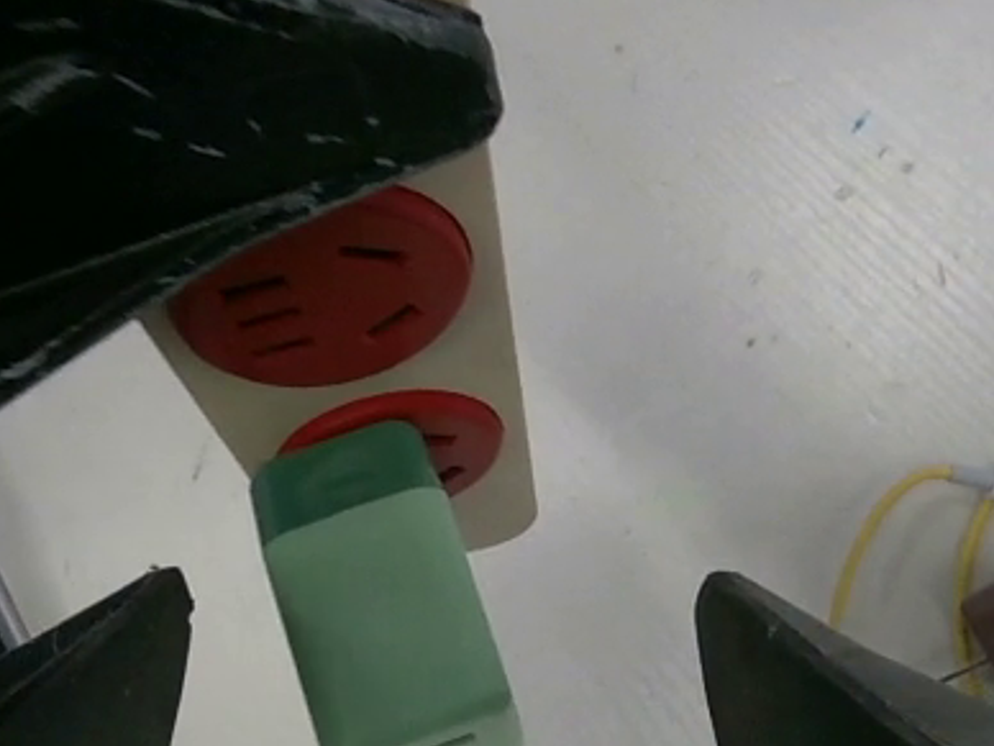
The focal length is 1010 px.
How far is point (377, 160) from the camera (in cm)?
9.0
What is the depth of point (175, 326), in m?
0.115
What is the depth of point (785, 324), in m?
0.270
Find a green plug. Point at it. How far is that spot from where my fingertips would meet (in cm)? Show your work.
Where the fingertips would meet: pixel (441, 596), depth: about 14.9 cm
Green plug: pixel (411, 703), depth: about 12.6 cm
Ahead = object depth - fingertip depth = 12.6 - 14.9 = -2.3 cm
Right of the fingertips: about -0.4 cm
Down from the fingertips: about 1.1 cm
Distance = sqrt(ahead^2 + right^2 + down^2) = sqrt((-2.3)^2 + (-0.4)^2 + 1.1^2) = 2.6 cm
